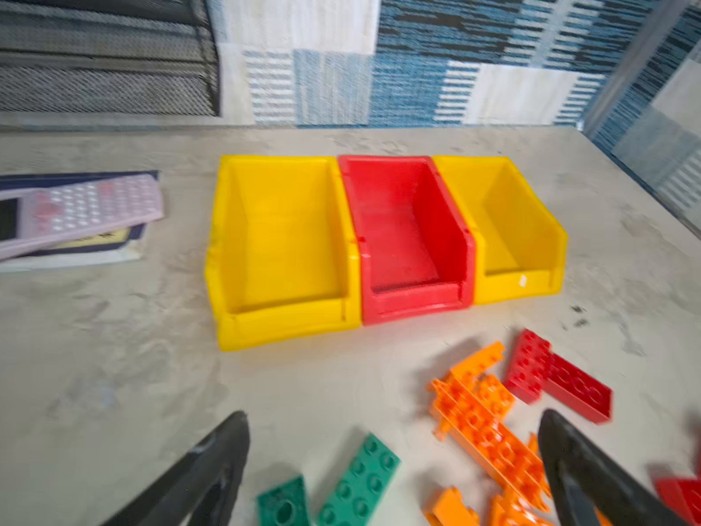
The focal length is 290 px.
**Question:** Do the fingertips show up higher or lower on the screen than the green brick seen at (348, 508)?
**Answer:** Higher.

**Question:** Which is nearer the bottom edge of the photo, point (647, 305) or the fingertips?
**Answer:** The fingertips.

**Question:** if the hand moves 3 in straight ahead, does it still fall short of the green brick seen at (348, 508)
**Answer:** No.

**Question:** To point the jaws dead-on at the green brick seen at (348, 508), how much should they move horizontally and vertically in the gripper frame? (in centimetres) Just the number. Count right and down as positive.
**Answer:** -2.9, 15.4

